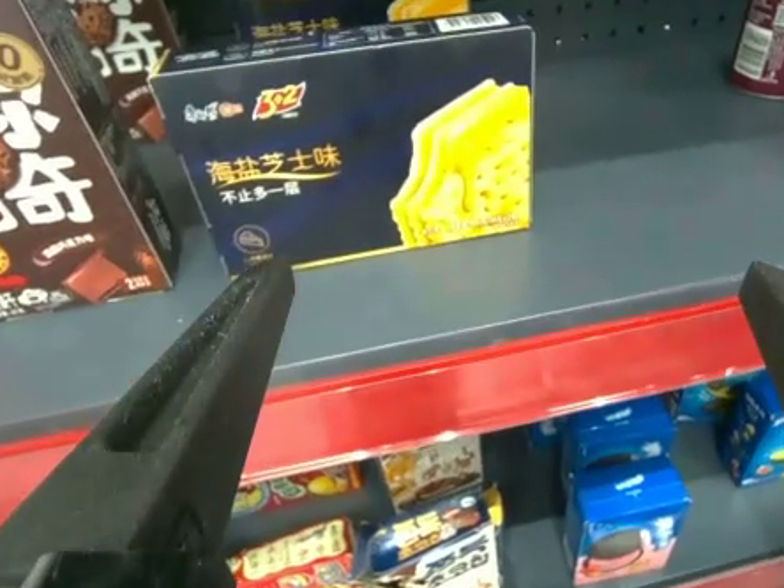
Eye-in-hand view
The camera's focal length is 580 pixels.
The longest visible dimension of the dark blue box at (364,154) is 16 cm.
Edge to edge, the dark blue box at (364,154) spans 10 cm.
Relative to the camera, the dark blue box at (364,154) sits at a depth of 26 cm.
